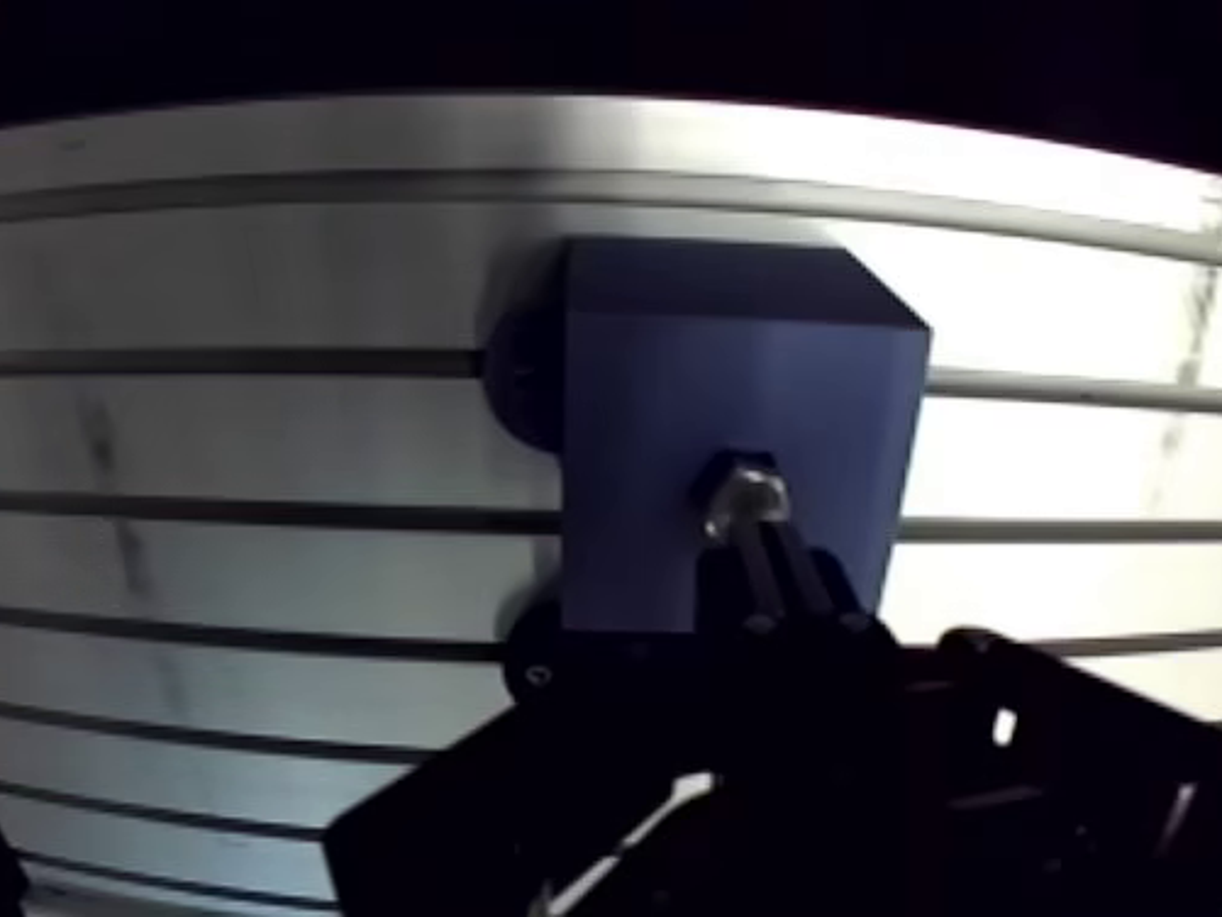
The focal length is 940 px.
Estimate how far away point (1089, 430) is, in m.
0.266
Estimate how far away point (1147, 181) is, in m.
0.230
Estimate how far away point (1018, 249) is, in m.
0.240
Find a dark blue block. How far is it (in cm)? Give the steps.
Pixel: (742, 345)
Edges: (564, 435), (913, 435)
Size in the image = 913 − 564 = 349 px
Physical size ≈ 7.3 cm
Depth = focal length × physical size ÷ size in the image = 940 × 7.3 ÷ 349 = 19.7 cm
